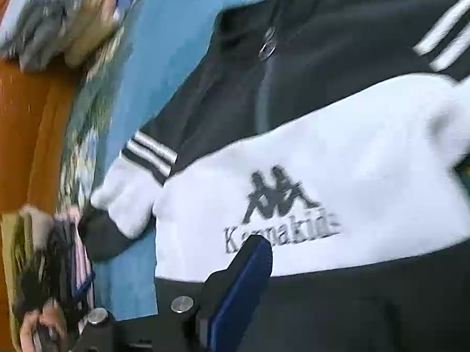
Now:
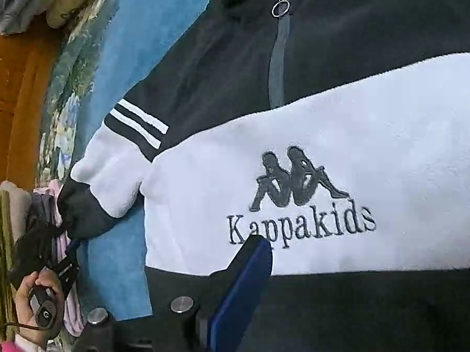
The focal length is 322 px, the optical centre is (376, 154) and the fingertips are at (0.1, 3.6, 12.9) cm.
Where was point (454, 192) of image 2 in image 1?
[399, 194]
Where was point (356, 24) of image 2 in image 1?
[326, 57]
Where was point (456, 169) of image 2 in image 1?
[404, 175]
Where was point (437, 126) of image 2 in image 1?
[391, 139]
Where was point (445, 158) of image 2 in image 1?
[396, 166]
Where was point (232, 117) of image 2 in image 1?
[227, 144]
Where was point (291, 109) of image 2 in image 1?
[274, 134]
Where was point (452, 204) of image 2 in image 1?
[398, 205]
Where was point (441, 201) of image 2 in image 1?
[389, 202]
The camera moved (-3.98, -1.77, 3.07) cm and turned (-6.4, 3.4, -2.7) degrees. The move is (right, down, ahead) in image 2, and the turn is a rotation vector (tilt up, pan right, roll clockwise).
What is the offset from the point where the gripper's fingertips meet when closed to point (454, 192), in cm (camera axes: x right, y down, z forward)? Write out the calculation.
In image 1: (399, 194)
Lens distortion: small
With the camera's turn undone = (399, 194) rotated by (6.4, -3.4, 2.7) degrees = (379, 158)
Parallax in x = 379 - 454 = -75 px
Pixels from centre = 379 - 376 = 3 px
Depth = (focal length × move right - pixels from centre × move ahead) / parallax = (322 × (-3.98) - 3 × 3.07) / (-75) = (-1281.56 - 9.21) / (-75) = -1290.77 / (-75) = 17.2 cm
Right of the camera ≈ 4.3 cm
Down from the camera ≈ 2.1 cm
From the fingertips = (right, down, depth) - fingertips = (4.3, 2.1, 17.2) - (0.1, 3.6, 12.9) = (4.2, -1.5, 4.3) cm
If I closed now, would that point be between the fingertips? no
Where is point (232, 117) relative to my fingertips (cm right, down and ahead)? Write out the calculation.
In image 1: (227, 144)
Lens distortion: too large to triangulate
Estimated depth ≈ 24.5 cm
Right of the camera ≈ -11.8 cm
Down from the camera ≈ -3.0 cm
From the fingertips = (right, down, depth) - fingertips = (-11.8, -3.0, 24.5) - (0.1, 3.6, 12.9) = (-11.9, -6.6, 11.6) cm
If I closed now, would that point be between the fingertips? no
